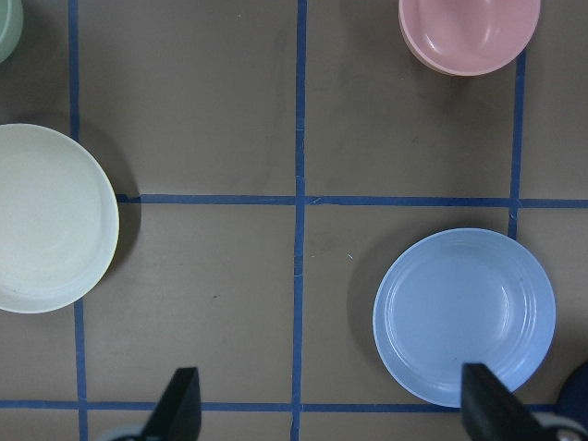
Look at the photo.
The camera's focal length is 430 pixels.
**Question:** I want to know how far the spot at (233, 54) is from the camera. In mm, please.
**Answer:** About 460mm.

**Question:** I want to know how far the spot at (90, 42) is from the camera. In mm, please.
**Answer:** About 457mm.

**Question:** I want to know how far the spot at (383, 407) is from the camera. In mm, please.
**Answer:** About 497mm.

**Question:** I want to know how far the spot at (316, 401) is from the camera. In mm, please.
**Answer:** About 495mm.

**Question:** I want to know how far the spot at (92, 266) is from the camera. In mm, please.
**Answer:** About 463mm.

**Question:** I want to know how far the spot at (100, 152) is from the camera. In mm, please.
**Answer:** About 467mm.

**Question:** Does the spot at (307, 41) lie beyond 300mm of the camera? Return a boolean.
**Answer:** true

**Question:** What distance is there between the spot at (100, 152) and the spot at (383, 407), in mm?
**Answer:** Best guess: 428mm.

